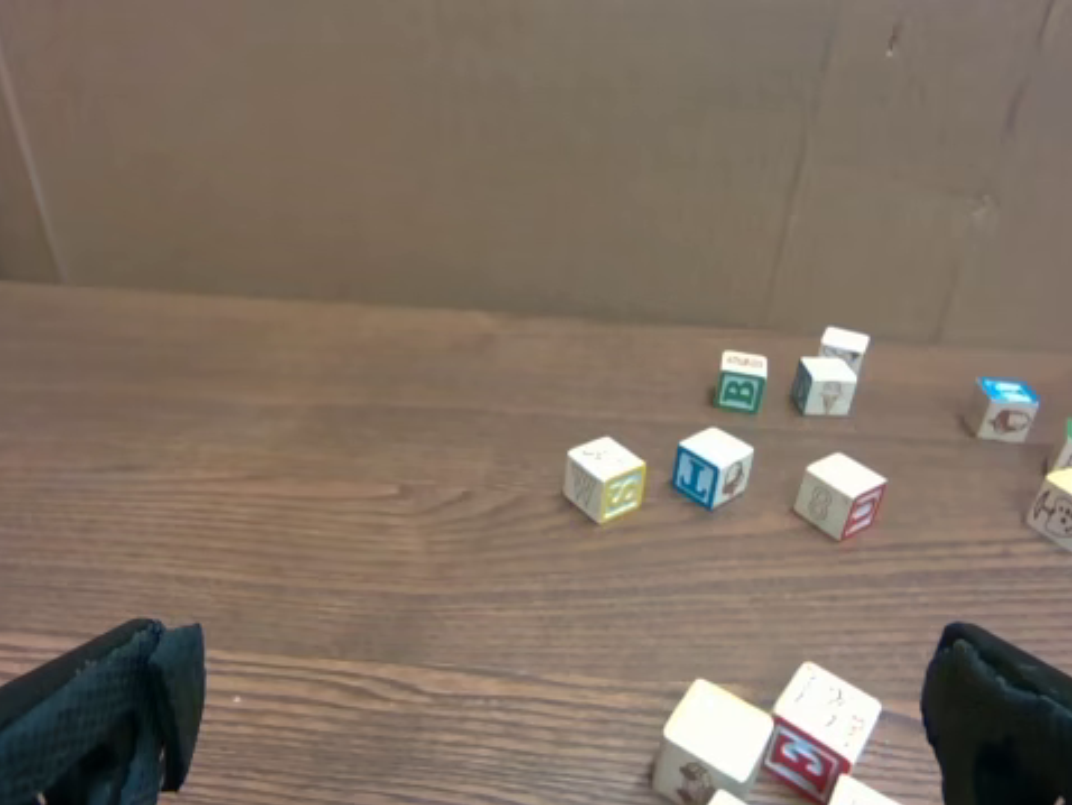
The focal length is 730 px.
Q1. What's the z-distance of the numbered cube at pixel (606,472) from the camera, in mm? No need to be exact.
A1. 375 millimetres

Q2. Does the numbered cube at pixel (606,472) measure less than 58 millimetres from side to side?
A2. yes

